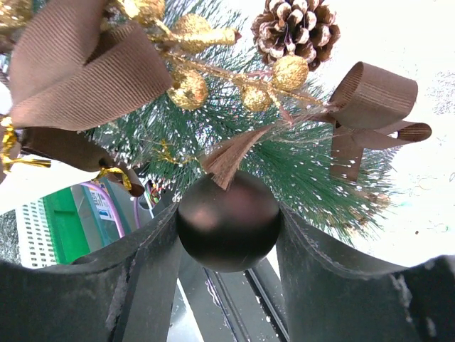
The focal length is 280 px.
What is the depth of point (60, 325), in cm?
4.8
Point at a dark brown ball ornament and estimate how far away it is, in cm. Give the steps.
Position in the image: (227, 221)
Endpoints: (192, 257), (265, 184)
Size in the image = sqrt((265 - 192)^2 + (257 - 184)^2) = 103 px
Real size ≈ 4.7 cm
Distance from the camera = focal length * real size / size in the image = 280 * 4.7 / 103 = 12.8 cm
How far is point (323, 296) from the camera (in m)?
0.07
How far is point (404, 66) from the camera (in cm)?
30.0
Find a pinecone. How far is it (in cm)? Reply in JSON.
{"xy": [298, 24], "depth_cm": 11.2}
